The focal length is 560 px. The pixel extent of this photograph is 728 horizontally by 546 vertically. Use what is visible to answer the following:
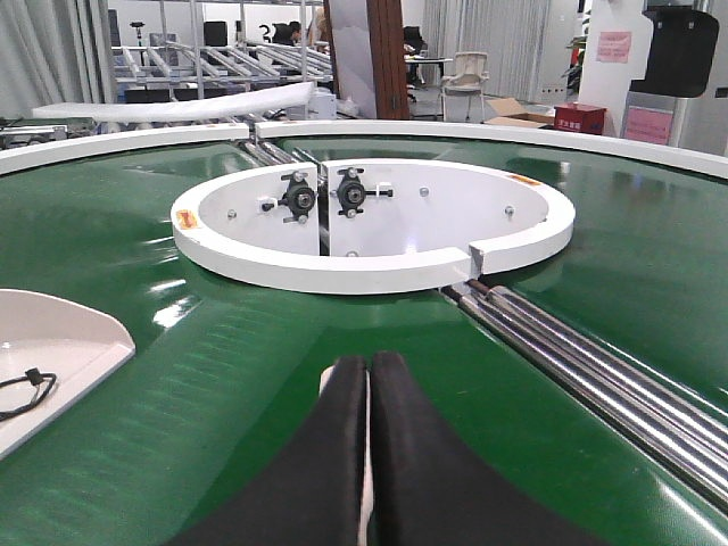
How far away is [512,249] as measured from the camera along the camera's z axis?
0.72m

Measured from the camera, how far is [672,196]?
110.5cm

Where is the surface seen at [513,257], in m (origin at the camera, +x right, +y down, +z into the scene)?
(0.192, 0.004, 0.731)

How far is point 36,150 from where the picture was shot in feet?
4.12

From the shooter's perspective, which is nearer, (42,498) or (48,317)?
(42,498)

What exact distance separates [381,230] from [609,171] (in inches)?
21.74

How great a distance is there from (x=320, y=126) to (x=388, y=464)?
1653 mm

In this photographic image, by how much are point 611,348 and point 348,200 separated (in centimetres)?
69.9

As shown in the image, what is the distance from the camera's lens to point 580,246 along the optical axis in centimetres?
84.9

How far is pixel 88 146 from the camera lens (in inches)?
52.59

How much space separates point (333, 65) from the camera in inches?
97.65

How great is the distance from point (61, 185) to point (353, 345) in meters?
0.83

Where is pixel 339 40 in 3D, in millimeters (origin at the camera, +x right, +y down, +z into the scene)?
(-108, -889, 2338)

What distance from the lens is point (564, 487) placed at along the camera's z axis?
0.40 meters

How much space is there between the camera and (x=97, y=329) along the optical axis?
21.95 inches

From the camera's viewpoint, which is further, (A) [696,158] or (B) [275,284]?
(A) [696,158]

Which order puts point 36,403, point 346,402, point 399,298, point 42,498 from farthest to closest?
point 399,298
point 36,403
point 42,498
point 346,402

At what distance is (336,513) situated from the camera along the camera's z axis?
65 mm

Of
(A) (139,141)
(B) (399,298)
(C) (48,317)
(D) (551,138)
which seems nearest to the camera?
(C) (48,317)

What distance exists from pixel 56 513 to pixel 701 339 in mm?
603

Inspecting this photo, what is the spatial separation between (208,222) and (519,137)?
3.425ft

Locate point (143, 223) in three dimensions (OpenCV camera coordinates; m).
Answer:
(-0.358, -0.050, 0.910)

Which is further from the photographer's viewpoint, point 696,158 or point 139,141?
point 139,141
